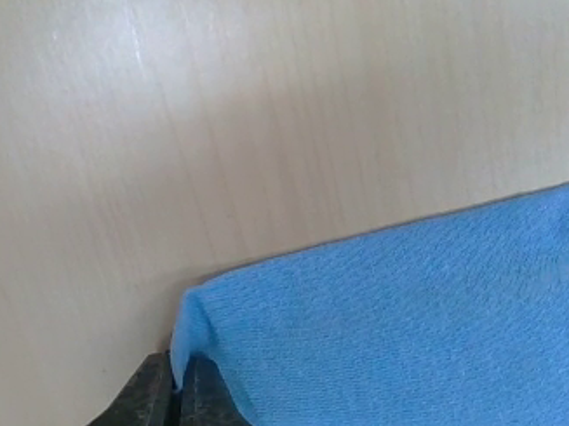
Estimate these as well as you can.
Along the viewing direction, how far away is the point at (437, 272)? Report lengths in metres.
0.138 metres

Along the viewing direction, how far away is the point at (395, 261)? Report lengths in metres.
0.138 metres

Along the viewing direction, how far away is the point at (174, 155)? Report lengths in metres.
0.135 metres

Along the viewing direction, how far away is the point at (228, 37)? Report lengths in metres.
0.128 metres

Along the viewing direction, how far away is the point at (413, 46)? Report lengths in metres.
0.128 metres

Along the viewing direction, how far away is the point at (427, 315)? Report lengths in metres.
0.141 metres

